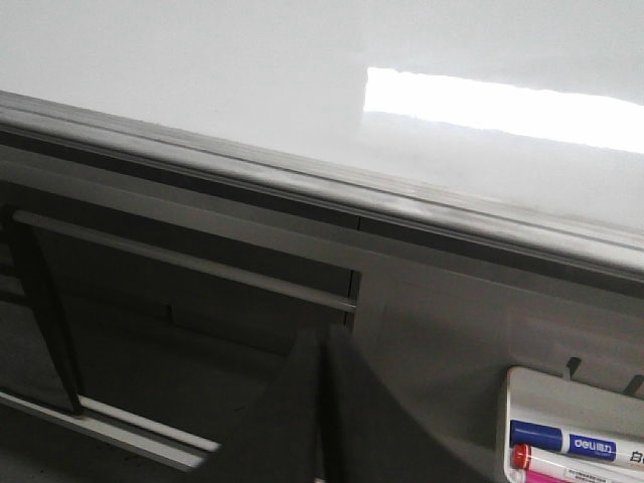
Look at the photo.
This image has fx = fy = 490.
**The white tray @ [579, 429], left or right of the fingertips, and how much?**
17cm right

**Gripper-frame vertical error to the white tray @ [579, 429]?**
17cm down

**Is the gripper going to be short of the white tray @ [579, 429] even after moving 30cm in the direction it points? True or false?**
false

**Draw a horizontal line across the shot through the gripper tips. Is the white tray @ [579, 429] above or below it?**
below

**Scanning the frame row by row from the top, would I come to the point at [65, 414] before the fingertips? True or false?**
false

